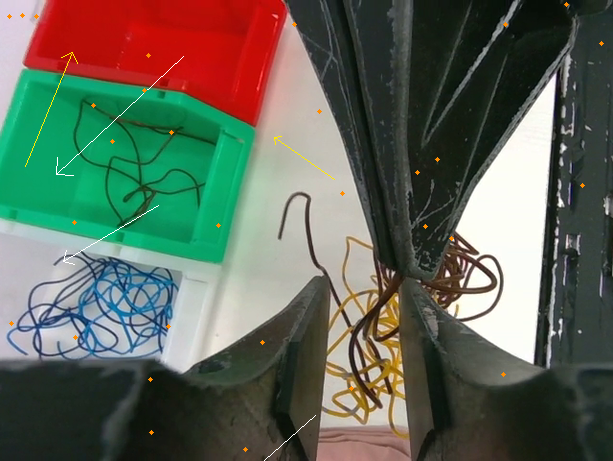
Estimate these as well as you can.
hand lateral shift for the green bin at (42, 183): left by 276 mm
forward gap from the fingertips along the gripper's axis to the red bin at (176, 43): 322 mm
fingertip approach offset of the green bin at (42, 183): 176 mm
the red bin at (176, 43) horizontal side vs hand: left
